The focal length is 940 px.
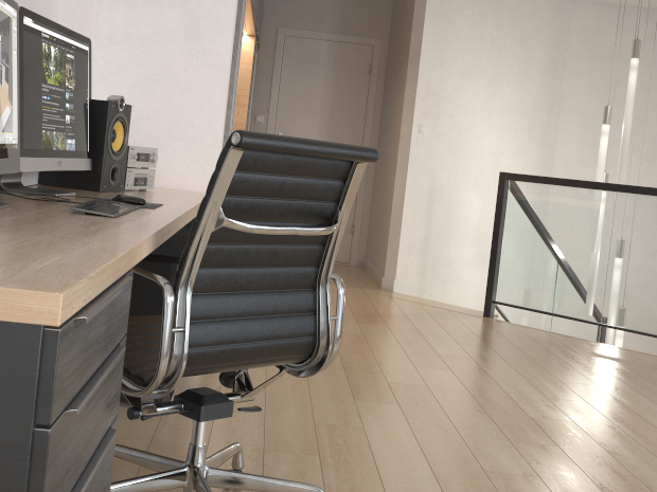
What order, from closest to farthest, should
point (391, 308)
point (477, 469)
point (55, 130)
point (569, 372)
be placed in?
point (55, 130) → point (477, 469) → point (569, 372) → point (391, 308)

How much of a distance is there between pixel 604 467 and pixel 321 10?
6.13m

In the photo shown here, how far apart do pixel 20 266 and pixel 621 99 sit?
8271 millimetres

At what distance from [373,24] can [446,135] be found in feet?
5.62

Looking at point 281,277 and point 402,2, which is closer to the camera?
point 281,277

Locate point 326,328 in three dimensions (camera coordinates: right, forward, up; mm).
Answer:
(-4, 2362, -205)

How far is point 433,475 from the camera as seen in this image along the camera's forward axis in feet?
9.89

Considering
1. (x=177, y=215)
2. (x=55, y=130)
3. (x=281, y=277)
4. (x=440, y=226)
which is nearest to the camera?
(x=281, y=277)

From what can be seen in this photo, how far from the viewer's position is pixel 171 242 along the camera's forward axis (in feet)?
11.6

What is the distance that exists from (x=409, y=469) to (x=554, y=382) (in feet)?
5.85

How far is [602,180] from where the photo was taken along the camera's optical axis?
712 cm

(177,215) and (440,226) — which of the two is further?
(440,226)

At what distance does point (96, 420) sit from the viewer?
1.55 m

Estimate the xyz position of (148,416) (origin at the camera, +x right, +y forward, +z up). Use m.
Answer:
(-0.41, 2.18, -0.39)

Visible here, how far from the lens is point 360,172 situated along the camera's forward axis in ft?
7.46

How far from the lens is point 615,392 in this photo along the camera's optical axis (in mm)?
4566

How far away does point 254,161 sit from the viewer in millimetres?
2024

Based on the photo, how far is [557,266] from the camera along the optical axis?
6.18 m

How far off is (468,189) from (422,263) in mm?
826

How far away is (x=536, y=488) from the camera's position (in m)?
3.01

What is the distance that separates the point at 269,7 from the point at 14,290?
7752mm

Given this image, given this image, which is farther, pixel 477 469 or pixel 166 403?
pixel 477 469

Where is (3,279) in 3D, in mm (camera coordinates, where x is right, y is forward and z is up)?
(-421, 1214, -44)
